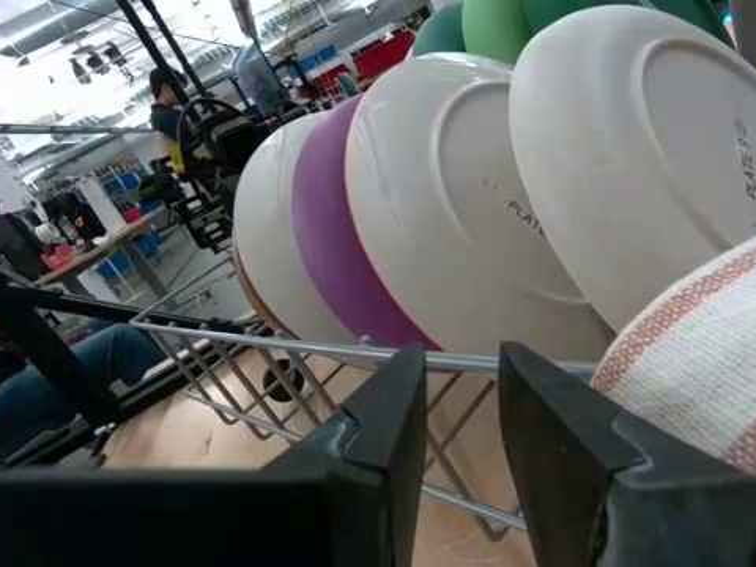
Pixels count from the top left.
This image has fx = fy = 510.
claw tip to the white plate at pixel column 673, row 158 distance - 117 millimetres
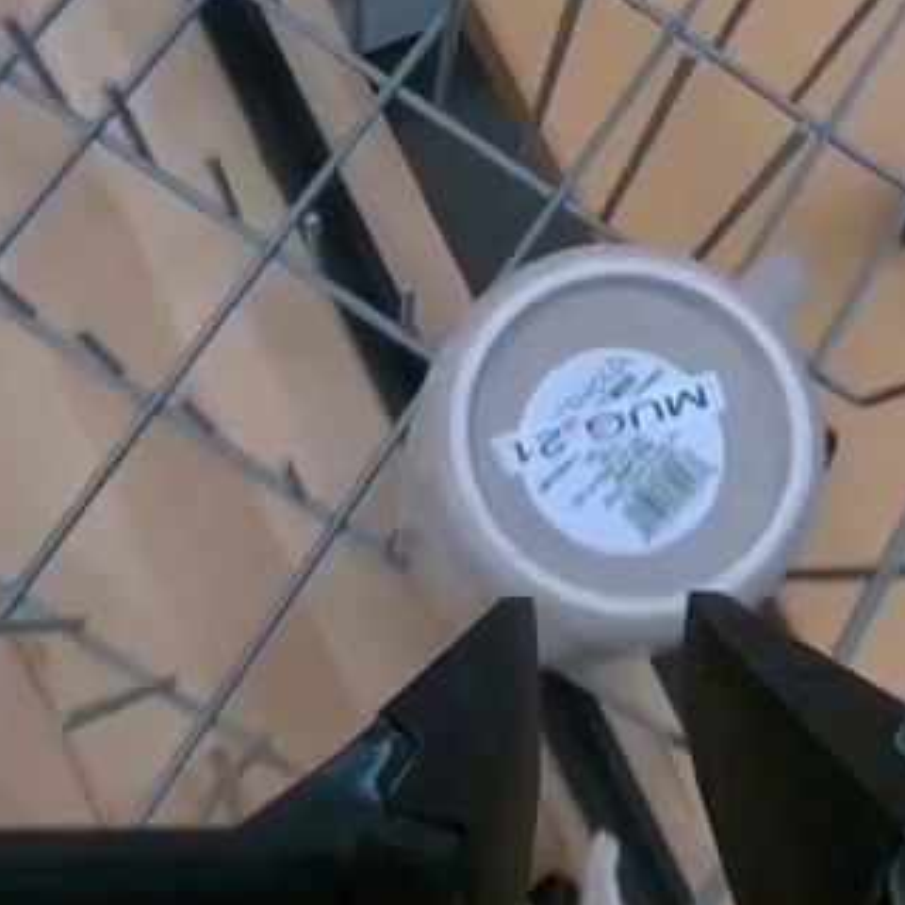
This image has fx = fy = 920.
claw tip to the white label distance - 88 millimetres
